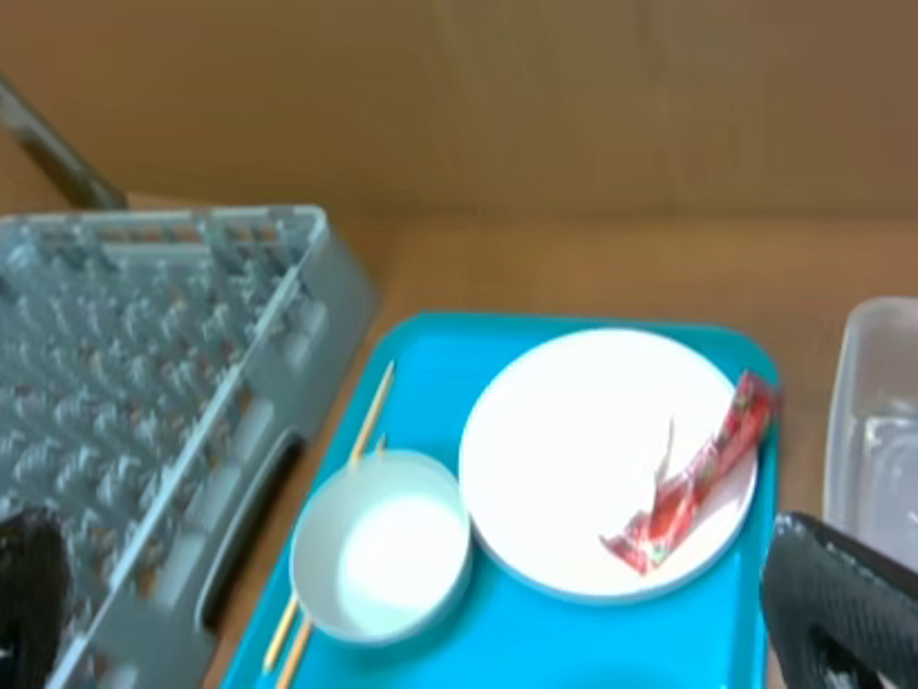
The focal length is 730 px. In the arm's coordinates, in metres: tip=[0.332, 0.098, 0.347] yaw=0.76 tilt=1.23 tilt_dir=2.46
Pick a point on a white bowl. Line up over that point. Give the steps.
White bowl: at (381, 531)
Spot straight below the gripper: below the image
Gap right in the image ≈ -0.149 m
Gap up in the image ≈ 0.190 m
Image right, in the arm's axes = (cos(yaw), sin(yaw)) = (cos(0.76), sin(0.76)) = (0.725, 0.689)
Image up, in the arm's axes = (-sin(yaw), cos(yaw)) = (-0.689, 0.725)
Move = gap right · image right + gap up · image up = -0.149 · (0.725, 0.689) + 0.190 · (-0.689, 0.725) = (-0.239, 0.035) m
New position = tip + move = (0.332, 0.098) + (-0.239, 0.035) = (0.093, 0.133) m
Distance to move = √((-0.239)² + 0.035²) = 0.242 m
Lined up already (within 0.02 m)? 0.242 ≥ 0.02, so no
